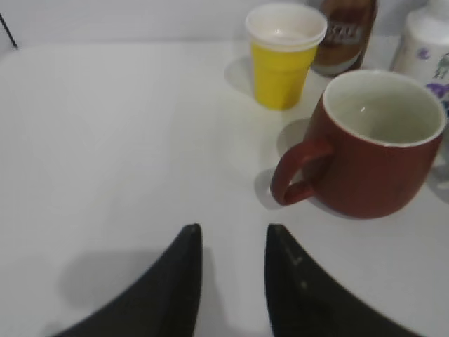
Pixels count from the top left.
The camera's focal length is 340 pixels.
> Not the length, the width: how wide is the red cup?
A) 88 mm
B) 132 mm
A) 88 mm
> Depth estimate for the red cup, please.
A) 392 mm
B) 216 mm
B) 216 mm
